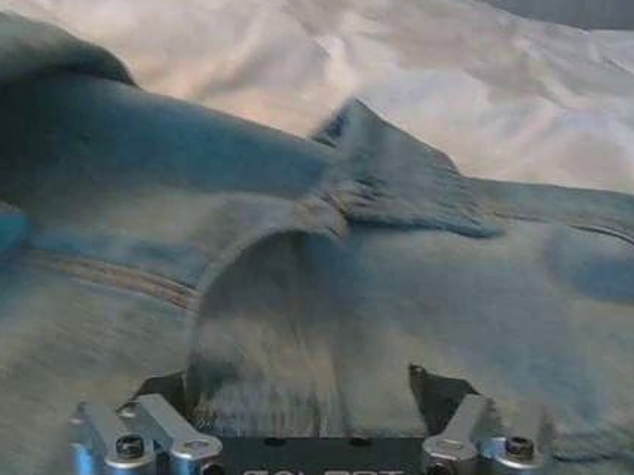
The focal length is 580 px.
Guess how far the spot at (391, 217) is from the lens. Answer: 0.267 m.
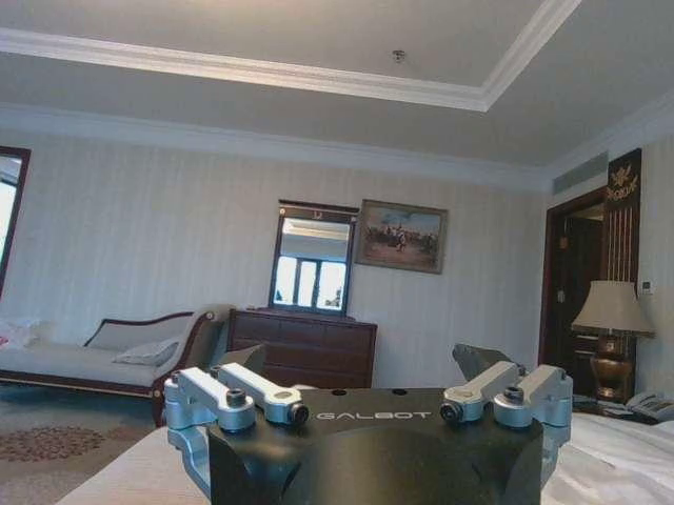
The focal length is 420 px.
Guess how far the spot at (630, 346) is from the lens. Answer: 2.604 m.
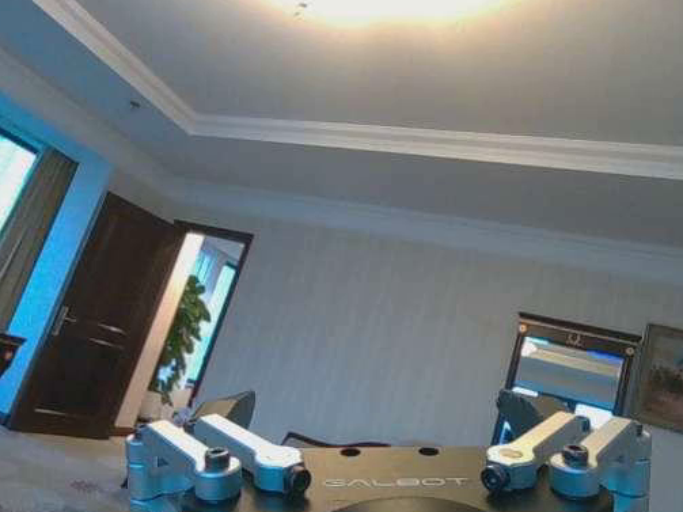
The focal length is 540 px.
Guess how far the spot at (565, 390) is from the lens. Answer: 3.272 m.
